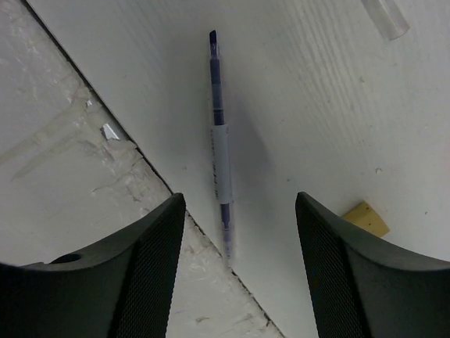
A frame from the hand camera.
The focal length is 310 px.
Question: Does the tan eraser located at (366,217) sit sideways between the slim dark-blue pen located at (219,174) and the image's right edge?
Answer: yes

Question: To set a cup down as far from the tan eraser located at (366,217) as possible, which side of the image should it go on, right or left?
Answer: left

